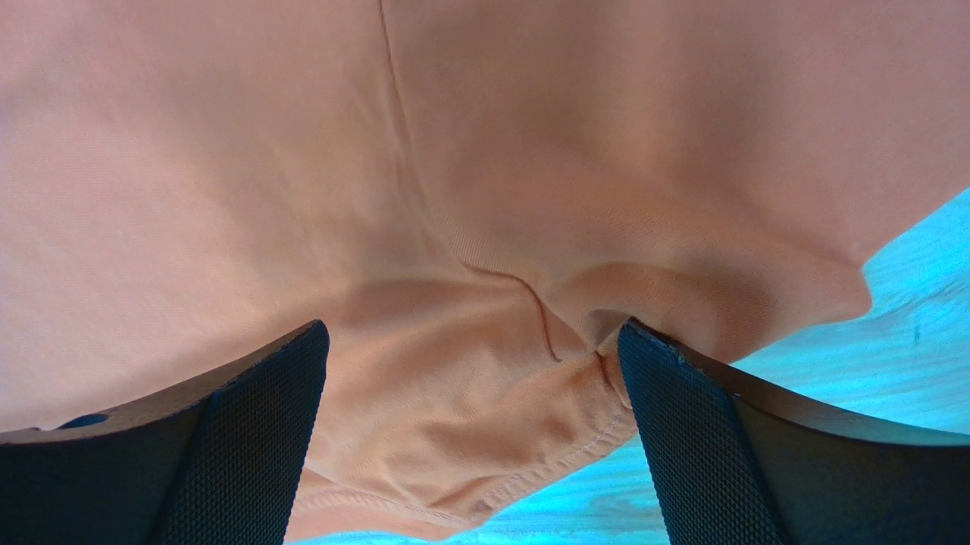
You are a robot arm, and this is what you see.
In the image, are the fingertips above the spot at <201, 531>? yes
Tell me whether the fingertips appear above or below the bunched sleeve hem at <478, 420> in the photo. above
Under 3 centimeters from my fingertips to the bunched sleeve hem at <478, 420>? no
